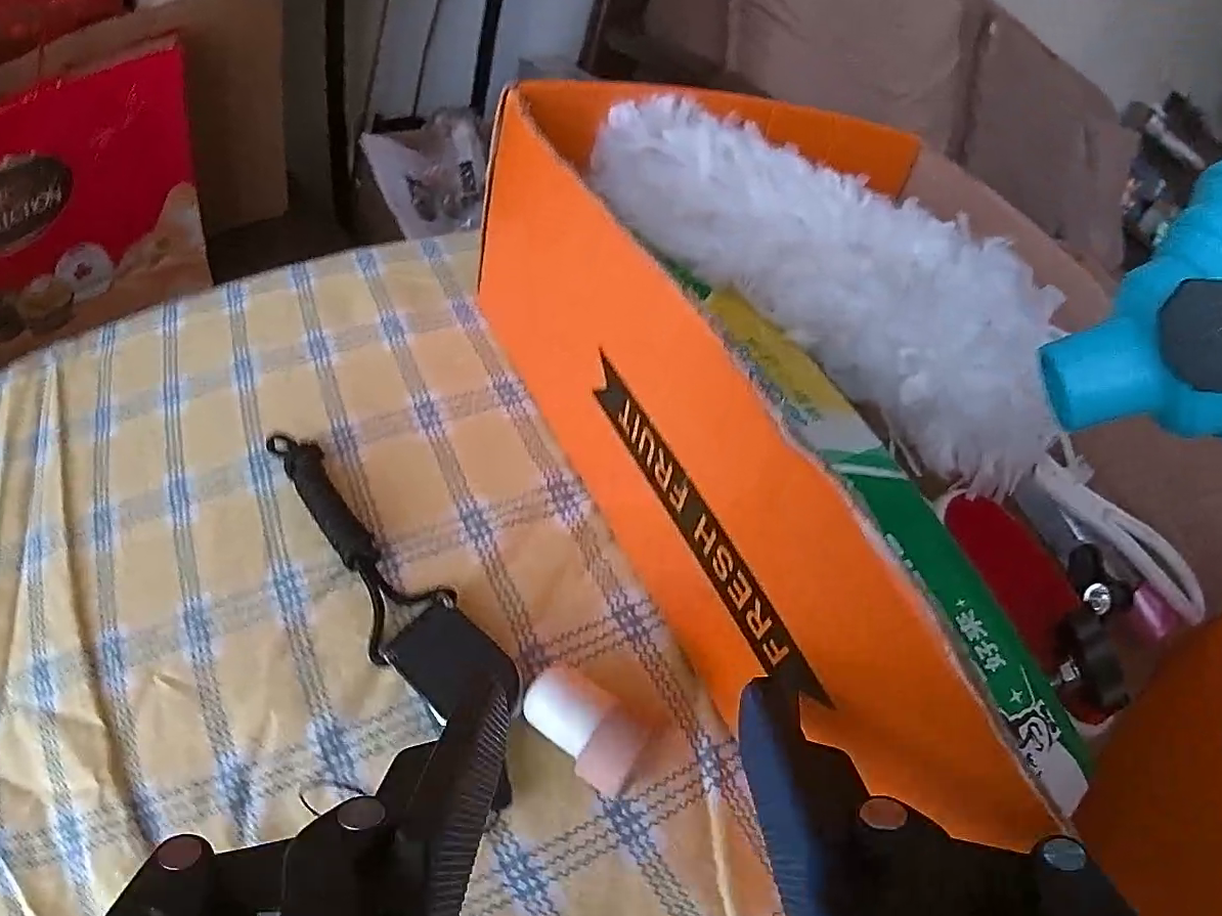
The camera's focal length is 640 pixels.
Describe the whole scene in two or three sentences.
A black two-fingered gripper is over a table covered with a yellow and blue checked cloth, where a small cylindrical item and a black object with a bundled cord lie. Beside them is an open orange carton holding a fluffy white item, a green package and other odds and ends. Cardboard and a red printed package can be seen in the background.
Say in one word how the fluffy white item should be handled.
Gently
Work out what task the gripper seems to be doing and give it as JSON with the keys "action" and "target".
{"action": "reach to grasp", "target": "small pink-and-white cylinder"}
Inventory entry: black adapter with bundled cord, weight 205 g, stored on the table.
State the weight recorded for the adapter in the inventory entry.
205 g
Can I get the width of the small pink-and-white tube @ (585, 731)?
The small pink-and-white tube @ (585, 731) is roughly 0.7 inches across.
